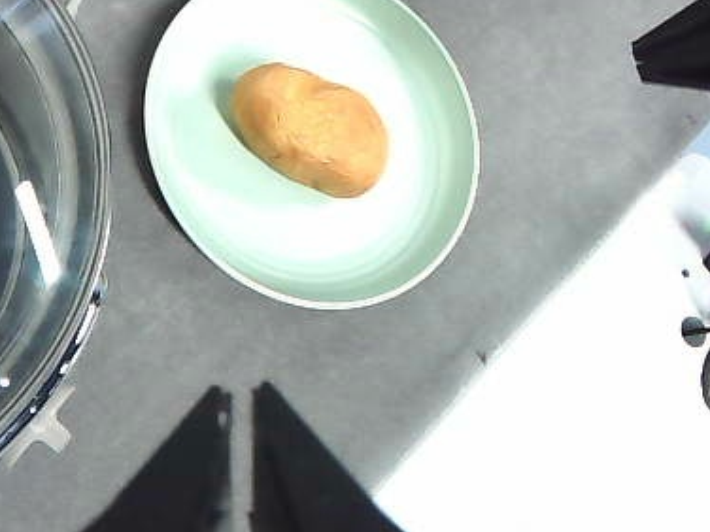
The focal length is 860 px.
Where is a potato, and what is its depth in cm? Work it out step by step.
Location: (306, 123)
Edge pixels: (232, 97), (385, 160)
Apparent span = √((385 − 232)² + (160 − 97)²) = 165 px
Physical span ≈ 9.2 cm
Distance from the camera = focal length × physical span / apparent span = 860 × 9.2 / 165 = 48.0 cm
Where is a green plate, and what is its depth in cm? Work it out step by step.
Location: (310, 249)
Edge pixels: (184, 8), (439, 262)
Apparent span = √((439 − 184)² + (262 − 8)²) = 360 px
Physical span ≈ 20.5 cm
Distance from the camera = focal length × physical span / apparent span = 860 × 20.5 / 360 = 49.0 cm
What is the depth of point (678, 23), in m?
0.249
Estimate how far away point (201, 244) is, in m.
0.447
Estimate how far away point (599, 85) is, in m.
0.588
